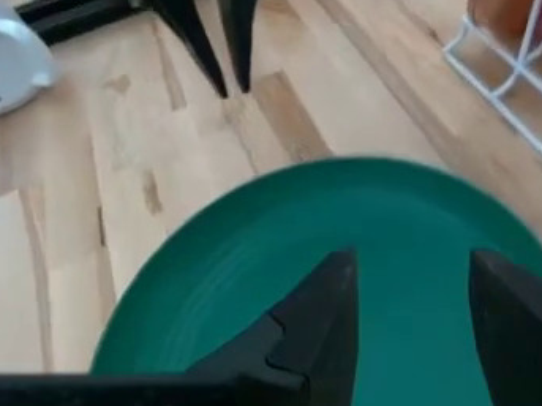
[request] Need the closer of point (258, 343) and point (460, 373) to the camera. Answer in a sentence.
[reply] It looks like point (258, 343) is nearer.
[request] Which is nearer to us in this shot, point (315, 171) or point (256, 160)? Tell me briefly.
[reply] Point (315, 171), I think.
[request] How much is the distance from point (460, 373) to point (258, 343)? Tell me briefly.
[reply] 23.3 centimeters
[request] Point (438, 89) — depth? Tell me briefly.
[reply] Close to 41.0 centimeters.
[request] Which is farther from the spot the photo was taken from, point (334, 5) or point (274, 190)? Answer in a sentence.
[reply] It would be point (334, 5).
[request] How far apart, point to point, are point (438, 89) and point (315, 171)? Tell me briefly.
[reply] approx 14.5 centimeters
